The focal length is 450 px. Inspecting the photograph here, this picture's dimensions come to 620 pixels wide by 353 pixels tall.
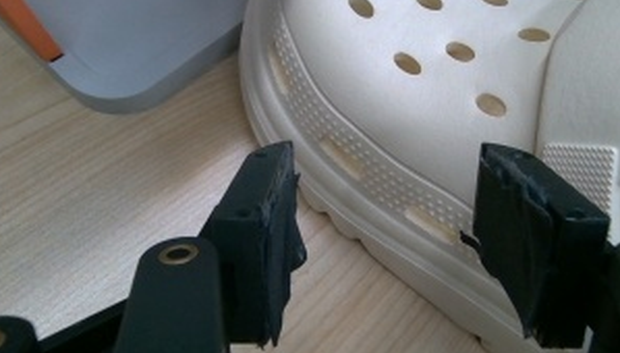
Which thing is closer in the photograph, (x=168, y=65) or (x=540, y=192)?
(x=540, y=192)

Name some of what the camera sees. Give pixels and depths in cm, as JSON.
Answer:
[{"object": "grey-white box", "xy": [139, 9], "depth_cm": 19.0}]

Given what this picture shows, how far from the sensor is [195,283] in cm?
6.7

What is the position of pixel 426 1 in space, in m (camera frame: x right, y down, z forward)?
(0.038, -0.057, 0.142)

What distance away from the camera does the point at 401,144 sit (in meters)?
0.133

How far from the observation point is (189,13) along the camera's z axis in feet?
0.632

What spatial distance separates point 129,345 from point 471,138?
101 millimetres

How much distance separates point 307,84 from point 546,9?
7.7 cm

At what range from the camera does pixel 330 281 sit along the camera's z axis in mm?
169

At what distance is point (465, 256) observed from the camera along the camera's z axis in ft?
0.438

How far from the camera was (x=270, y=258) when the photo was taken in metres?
0.080

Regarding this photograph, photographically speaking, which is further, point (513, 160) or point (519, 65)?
point (519, 65)

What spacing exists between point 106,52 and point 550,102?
15.9 cm

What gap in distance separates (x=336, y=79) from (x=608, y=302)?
9.3 centimetres

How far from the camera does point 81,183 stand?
16.9 cm

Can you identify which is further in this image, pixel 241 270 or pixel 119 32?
pixel 119 32

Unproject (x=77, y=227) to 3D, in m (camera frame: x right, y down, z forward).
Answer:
(-0.081, 0.018, 0.163)

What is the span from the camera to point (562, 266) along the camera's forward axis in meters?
0.071
